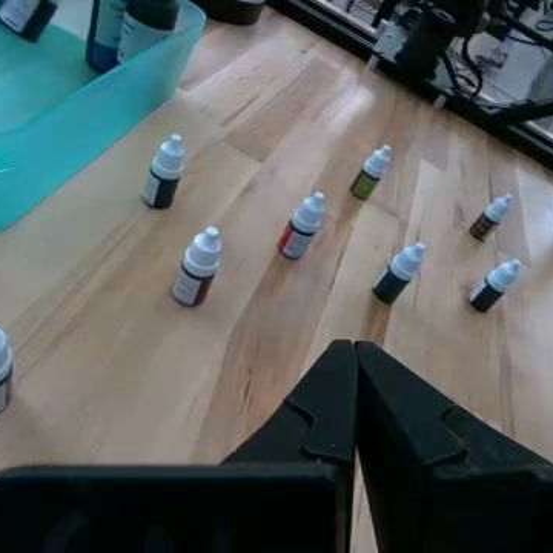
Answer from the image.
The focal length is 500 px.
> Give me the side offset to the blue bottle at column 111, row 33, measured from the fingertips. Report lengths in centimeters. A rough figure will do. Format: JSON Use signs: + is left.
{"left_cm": 16}
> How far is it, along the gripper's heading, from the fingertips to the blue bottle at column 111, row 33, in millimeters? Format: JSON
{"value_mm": 302}
